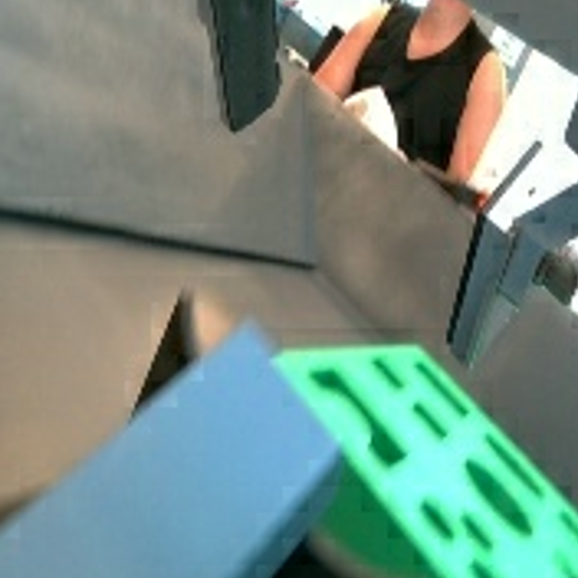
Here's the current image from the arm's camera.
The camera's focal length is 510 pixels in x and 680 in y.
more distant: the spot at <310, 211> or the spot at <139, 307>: the spot at <310, 211>
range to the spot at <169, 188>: 447 mm
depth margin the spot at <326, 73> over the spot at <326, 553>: 1310 mm
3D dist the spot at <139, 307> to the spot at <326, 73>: 1245 mm
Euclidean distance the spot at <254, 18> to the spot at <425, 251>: 482 mm
